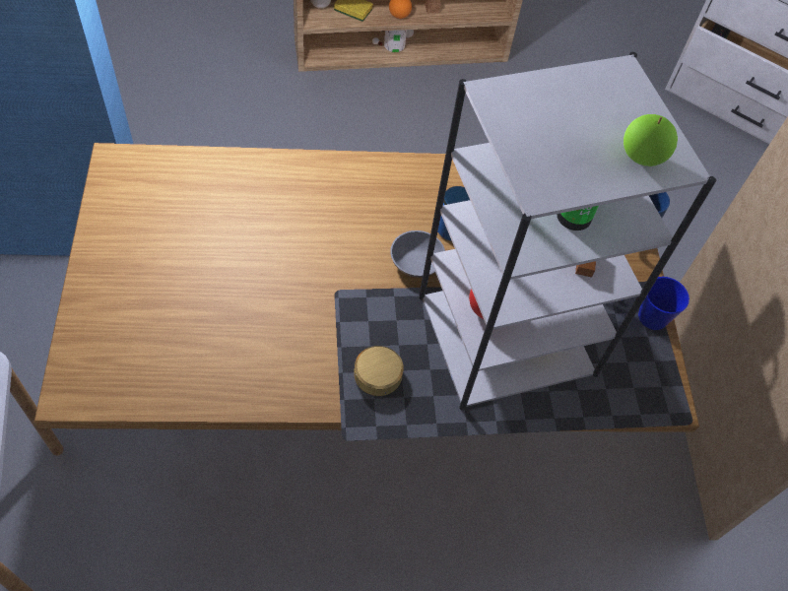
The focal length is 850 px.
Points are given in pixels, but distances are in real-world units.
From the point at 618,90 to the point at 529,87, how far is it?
0.402 feet

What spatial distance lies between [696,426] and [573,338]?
0.987 feet

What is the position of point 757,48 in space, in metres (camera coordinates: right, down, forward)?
(1.170, -0.793, 2.744)

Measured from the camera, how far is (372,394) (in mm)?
1477

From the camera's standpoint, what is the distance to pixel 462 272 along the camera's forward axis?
4.815ft

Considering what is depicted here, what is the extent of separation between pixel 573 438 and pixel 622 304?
2.161 ft

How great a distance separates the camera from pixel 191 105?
2701 mm

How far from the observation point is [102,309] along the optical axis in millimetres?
1536

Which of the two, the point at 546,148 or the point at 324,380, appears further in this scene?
the point at 324,380

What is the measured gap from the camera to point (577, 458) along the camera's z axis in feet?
7.075

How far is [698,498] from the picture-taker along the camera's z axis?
212.3 cm

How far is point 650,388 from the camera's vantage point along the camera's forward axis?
1.534 m

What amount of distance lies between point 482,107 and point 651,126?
21.8 cm

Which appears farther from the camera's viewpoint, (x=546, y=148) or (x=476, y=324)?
(x=476, y=324)

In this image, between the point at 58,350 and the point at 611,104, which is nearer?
the point at 611,104

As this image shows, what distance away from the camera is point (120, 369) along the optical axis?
58.08 inches

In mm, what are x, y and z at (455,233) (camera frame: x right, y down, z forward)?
(97, -97, 1343)

